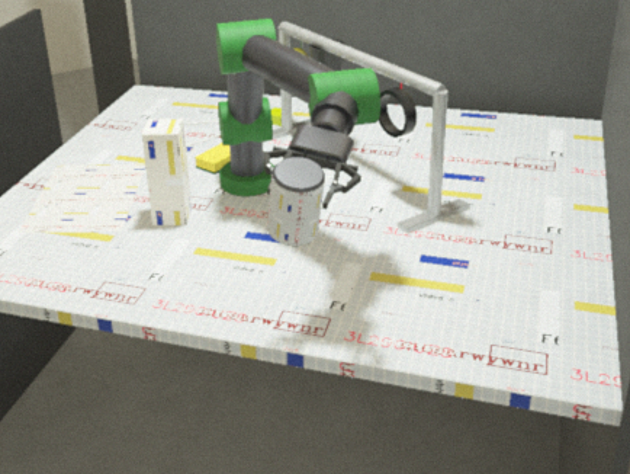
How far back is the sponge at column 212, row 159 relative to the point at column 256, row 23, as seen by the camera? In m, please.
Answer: 0.3 meters
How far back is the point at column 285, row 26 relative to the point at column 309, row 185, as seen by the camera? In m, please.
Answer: 0.7 meters
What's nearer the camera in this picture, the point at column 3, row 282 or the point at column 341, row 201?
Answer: the point at column 3, row 282
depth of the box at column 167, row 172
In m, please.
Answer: 1.6 meters
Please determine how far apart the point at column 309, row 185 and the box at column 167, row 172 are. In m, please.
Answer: 0.5 meters
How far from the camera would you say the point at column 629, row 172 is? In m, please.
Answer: 1.4 meters
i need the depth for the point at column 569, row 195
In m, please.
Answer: 1.7 meters
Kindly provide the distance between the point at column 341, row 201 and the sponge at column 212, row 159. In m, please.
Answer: 0.3 meters
